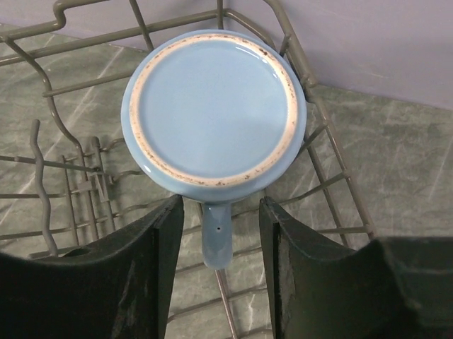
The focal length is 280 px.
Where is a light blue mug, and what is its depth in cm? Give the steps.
Location: (216, 106)
Opposite edges: (155, 182), (299, 83)
Span in the image = sqrt((299 - 155)^2 + (182 - 83)^2) = 175 px
True span: about 9.1 cm
Distance from the camera = focal length * true span / span in the image = 280 * 9.1 / 175 = 14.6 cm
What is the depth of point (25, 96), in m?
0.25
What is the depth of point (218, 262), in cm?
16.2
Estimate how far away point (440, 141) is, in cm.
24.6
